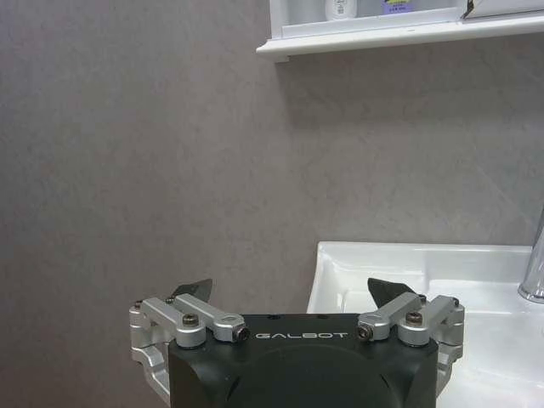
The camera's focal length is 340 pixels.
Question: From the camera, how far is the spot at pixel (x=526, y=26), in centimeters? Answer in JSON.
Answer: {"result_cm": 44.4}

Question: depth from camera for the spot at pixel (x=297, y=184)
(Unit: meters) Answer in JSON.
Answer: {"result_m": 0.697}

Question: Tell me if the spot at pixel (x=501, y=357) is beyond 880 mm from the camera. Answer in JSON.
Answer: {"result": false}

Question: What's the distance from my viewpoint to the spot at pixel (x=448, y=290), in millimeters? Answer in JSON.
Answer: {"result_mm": 632}

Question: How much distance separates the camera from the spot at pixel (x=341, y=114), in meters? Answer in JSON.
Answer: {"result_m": 0.634}

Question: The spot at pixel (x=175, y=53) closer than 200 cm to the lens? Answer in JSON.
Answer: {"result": true}

